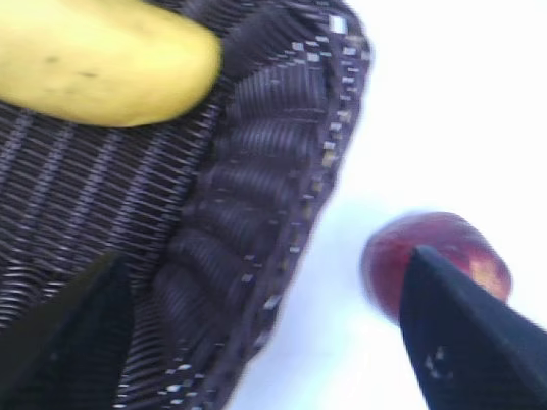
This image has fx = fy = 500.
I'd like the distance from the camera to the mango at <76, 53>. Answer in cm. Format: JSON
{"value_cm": 18.4}
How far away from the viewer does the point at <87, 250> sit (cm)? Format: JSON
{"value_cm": 25.9}
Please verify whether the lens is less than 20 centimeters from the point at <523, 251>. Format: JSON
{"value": false}
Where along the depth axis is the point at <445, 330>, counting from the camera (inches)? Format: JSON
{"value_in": 3.9}
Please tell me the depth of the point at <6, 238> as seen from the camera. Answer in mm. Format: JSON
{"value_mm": 248}
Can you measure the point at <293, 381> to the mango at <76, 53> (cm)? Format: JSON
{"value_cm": 22.2}
